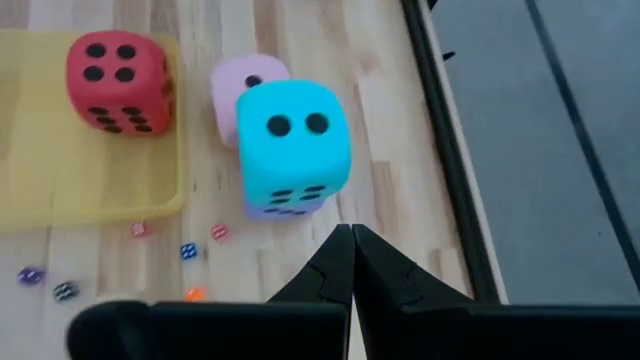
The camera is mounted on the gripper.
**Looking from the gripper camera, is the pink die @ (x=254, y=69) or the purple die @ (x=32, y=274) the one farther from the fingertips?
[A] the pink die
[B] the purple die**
B

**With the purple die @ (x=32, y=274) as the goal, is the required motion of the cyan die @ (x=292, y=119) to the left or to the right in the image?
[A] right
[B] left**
B

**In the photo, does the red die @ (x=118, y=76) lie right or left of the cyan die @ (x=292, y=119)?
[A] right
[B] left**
B

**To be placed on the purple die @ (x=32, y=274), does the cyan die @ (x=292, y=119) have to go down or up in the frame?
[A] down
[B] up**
A

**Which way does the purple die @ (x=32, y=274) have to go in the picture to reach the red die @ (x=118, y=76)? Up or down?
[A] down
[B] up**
B

